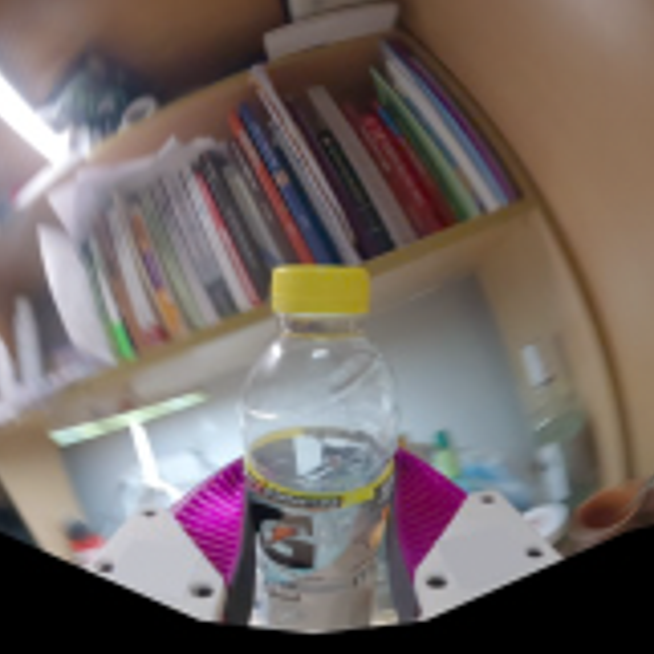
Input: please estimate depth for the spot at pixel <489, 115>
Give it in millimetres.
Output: roughly 390mm
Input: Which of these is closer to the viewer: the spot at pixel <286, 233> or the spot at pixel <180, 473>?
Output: the spot at pixel <286, 233>
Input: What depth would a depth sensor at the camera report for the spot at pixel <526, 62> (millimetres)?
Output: roughly 267mm
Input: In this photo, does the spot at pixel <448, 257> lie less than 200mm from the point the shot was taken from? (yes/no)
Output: no
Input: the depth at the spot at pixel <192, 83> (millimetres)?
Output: roughly 563mm
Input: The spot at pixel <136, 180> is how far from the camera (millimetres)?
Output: roughly 442mm
